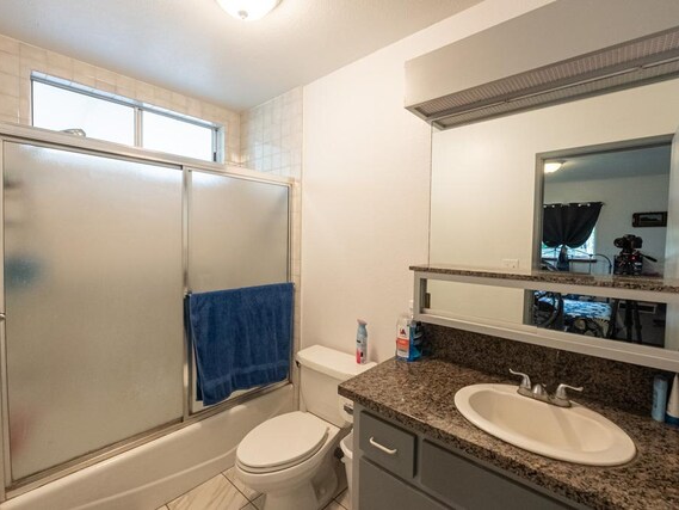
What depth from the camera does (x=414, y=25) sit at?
60.1 inches

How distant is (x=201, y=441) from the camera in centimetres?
174

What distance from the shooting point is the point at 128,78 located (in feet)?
6.53

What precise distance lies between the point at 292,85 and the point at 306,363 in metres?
1.76

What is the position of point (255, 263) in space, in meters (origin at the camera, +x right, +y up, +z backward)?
(-0.53, -0.05, -2.02)

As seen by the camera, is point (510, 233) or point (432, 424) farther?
point (510, 233)

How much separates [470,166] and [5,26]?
90.3 inches

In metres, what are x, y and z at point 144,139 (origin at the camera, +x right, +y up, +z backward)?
(-1.33, 0.79, -2.18)

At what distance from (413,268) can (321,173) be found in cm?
98

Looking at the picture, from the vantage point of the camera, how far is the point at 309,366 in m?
1.86

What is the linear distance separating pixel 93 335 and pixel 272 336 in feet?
3.00

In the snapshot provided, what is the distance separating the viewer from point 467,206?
141cm

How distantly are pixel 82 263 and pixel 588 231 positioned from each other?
6.51ft

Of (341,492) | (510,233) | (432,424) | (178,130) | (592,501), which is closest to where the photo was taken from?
(592,501)

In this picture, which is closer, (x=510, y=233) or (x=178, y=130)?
(x=510, y=233)

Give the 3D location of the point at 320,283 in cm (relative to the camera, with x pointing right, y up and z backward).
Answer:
(-12, -19, -208)

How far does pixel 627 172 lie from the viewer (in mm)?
1041

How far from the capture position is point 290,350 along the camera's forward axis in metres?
2.18

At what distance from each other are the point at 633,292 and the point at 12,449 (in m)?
2.24

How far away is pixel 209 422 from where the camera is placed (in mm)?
1785

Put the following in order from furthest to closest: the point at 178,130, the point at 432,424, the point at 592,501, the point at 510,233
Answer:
1. the point at 178,130
2. the point at 510,233
3. the point at 432,424
4. the point at 592,501

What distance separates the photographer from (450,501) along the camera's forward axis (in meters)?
0.89

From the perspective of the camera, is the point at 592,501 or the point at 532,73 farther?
the point at 532,73
